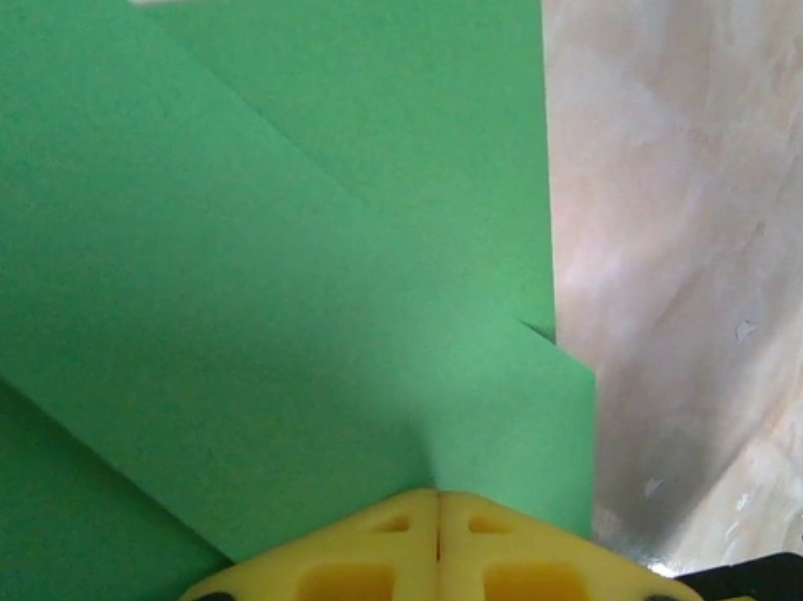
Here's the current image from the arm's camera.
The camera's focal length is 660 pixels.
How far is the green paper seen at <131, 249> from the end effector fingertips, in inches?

approx 2.3 inches

